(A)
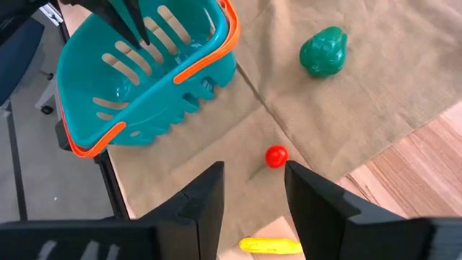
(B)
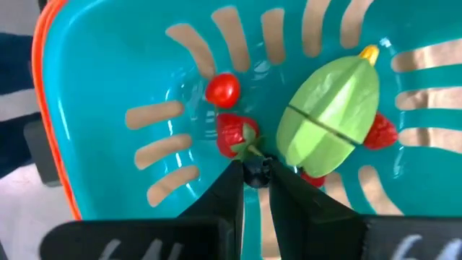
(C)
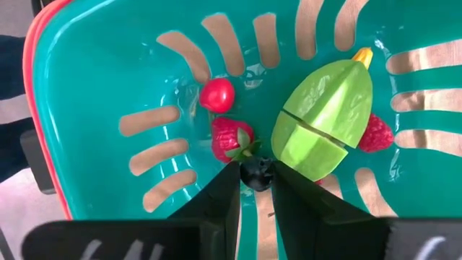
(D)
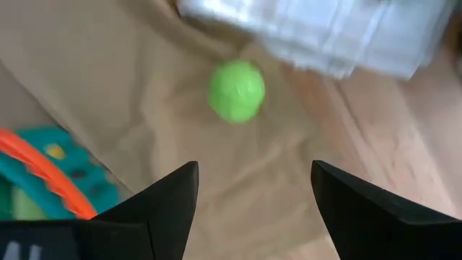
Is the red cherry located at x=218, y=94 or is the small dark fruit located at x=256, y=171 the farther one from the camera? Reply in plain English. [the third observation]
My answer is the red cherry.
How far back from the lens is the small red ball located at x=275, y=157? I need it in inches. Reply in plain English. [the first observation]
Close to 10.0 inches.
